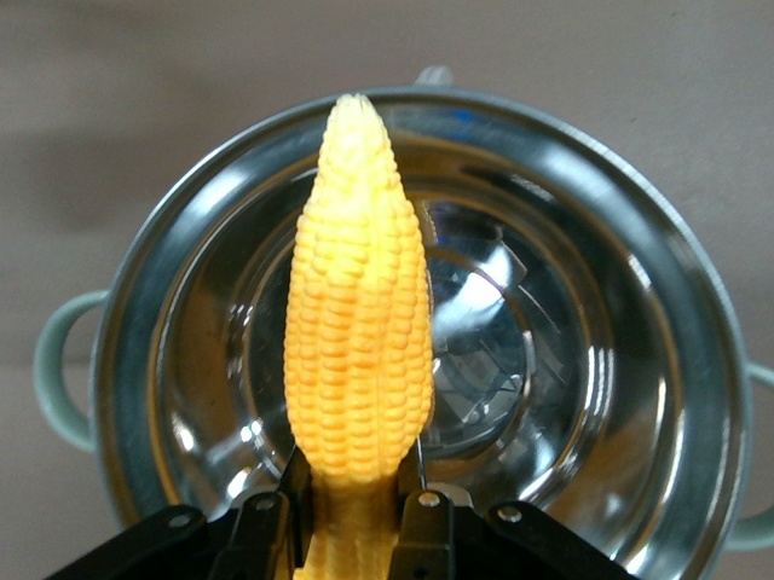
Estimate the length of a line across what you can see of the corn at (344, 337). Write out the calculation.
Physical size ~ 3.9 cm
Edges: (286, 337), (429, 337)
Apparent size = 429 - 286 = 143 px
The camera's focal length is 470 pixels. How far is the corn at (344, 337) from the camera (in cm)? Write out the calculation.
Depth = focal length * physical size / apparent size = 470 * 3.9 / 143 = 12.8 cm
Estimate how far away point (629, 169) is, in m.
0.16
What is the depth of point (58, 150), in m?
0.32
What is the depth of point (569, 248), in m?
0.18
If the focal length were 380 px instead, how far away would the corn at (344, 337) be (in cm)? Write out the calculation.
Depth = focal length * physical size / apparent size = 380 * 3.9 / 143 = 10.4 cm
